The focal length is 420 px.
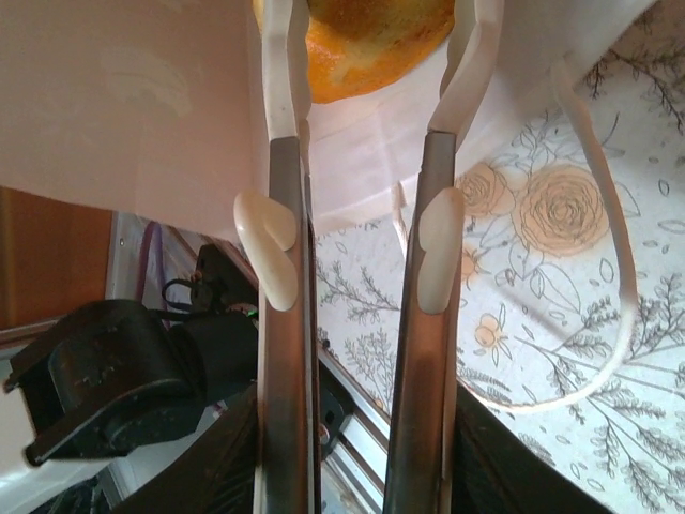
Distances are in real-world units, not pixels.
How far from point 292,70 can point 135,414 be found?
0.205 meters

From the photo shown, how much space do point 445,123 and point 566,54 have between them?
0.323 ft

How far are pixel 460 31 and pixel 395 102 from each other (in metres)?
0.103

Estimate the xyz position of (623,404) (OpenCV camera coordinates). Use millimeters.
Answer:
(116, 60, 171)

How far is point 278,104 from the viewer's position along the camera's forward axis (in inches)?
3.70

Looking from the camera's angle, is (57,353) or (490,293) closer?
(490,293)

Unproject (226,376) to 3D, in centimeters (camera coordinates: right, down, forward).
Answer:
(-8.0, 7.8, 28.2)

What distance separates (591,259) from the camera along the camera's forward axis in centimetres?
17.2

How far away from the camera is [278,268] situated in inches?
3.07

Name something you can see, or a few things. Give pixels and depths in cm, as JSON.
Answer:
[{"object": "pastry", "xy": [369, 38], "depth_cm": 14.4}]

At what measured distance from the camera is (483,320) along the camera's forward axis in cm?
21.0

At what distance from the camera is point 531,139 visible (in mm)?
182

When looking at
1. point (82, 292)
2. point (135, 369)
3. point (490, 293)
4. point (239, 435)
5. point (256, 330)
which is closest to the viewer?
point (239, 435)

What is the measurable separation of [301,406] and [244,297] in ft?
0.891

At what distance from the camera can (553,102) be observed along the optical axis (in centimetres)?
16.8

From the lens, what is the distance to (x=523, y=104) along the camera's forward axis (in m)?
0.165

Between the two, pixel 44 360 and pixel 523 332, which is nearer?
pixel 523 332

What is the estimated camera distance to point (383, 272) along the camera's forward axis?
25.0 cm
